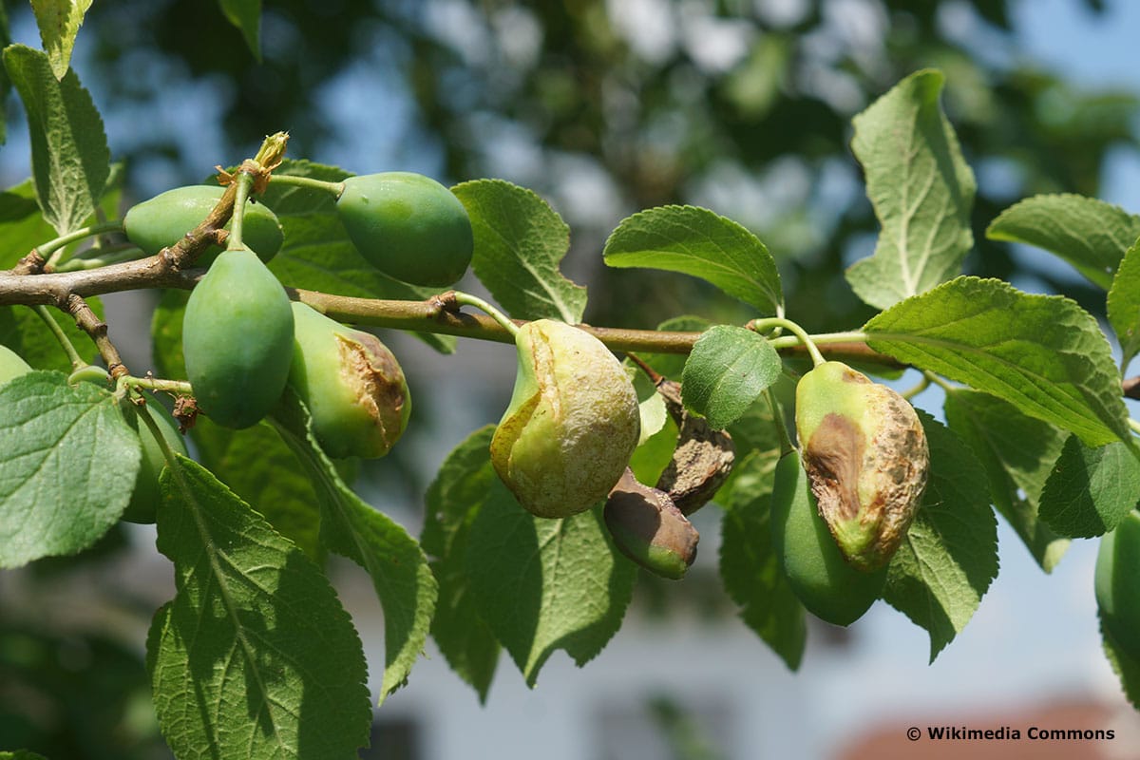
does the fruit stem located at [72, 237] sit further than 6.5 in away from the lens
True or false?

true

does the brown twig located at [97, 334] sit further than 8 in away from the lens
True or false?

true

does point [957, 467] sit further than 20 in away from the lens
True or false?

false

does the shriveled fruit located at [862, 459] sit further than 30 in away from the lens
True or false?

false

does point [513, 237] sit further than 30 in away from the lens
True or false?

false

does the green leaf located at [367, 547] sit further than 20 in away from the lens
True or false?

false

